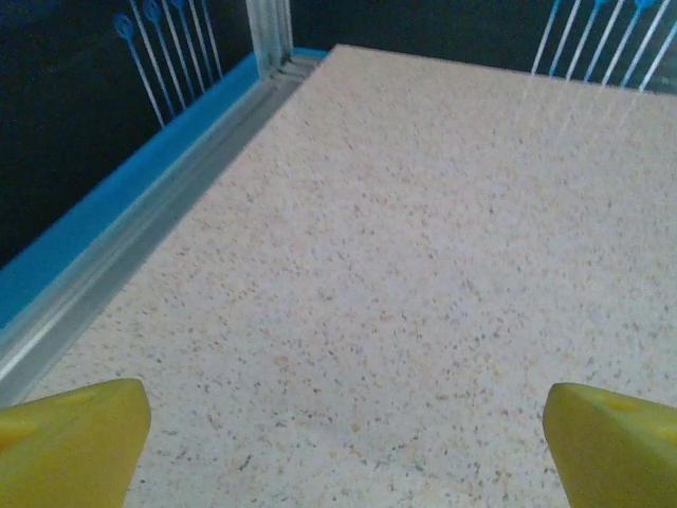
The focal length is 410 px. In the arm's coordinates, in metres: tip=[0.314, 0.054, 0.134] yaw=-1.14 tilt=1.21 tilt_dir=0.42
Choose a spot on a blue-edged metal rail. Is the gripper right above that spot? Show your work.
Blue-edged metal rail: at (128, 243)
Spot straight below the gripper: below the image
Error right in the image ≈ -0.168 m
Error up in the image ≈ 0.184 m
Image right, in the arm's axes = (cos(yaw), sin(yaw)) = (cos(-1.14), sin(-1.14)) = (0.418, -0.909)
Image up, in the arm's axes = (-sin(yaw), cos(yaw)) = (0.909, 0.418)
Move = error right * image right + error up * image up = -0.168 * (0.418, -0.909) + 0.184 * (0.909, 0.418) = (0.097, 0.230) m
New position = tip + move = (0.314, 0.054) + (0.097, 0.230) = (0.411, 0.284) m
Distance to move = sqrt(0.097^2 + 0.230^2) = 0.250 m
Lined up (within 0.02 m)? 0.250 >= 0.02, so no
